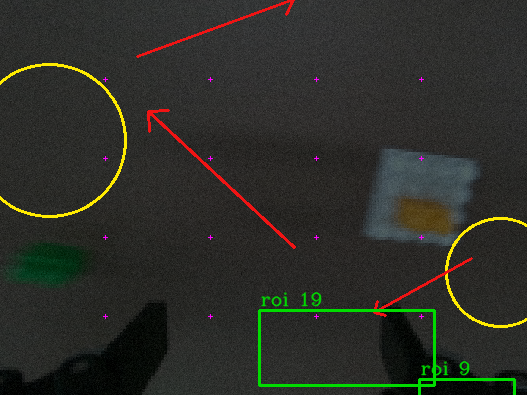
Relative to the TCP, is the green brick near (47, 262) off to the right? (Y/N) N
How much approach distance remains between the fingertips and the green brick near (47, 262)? ~28.0 cm
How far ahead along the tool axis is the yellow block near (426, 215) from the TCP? ~34.6 cm
